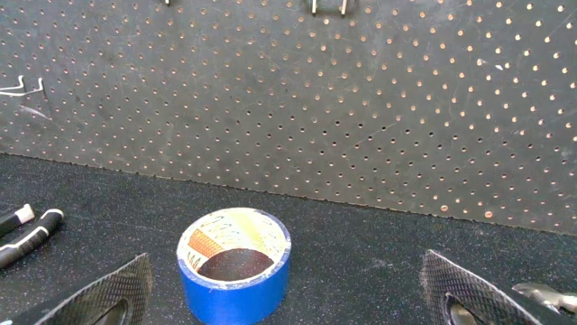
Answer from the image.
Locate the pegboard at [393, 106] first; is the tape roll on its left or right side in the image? left
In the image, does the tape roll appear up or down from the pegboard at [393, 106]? down
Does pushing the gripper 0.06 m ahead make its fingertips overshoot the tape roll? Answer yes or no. no
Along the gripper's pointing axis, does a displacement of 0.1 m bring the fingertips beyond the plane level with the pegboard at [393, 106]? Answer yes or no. no
